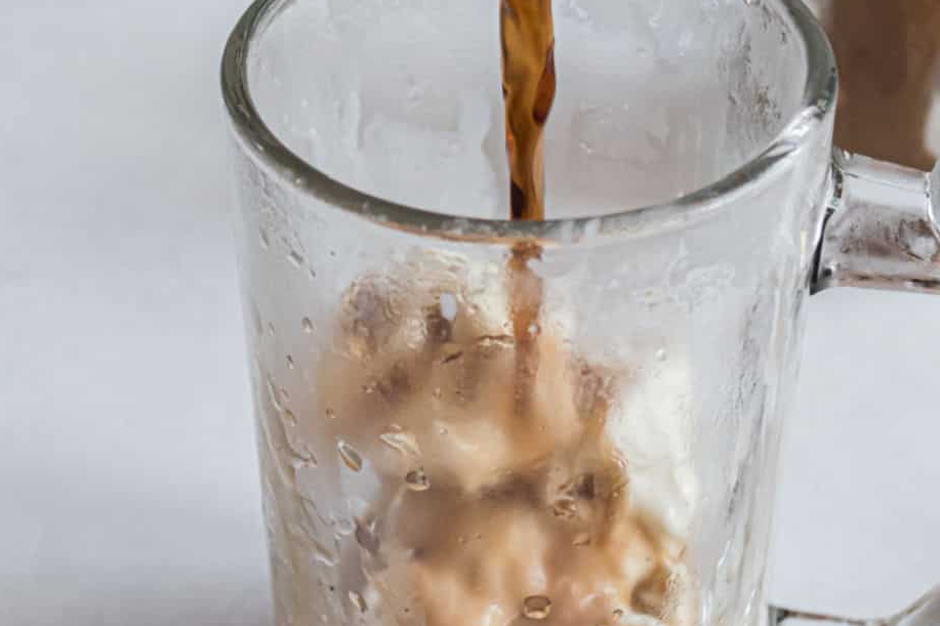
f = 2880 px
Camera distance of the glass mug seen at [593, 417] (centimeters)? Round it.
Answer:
~42 cm
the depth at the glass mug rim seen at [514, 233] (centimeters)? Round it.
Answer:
~39 cm
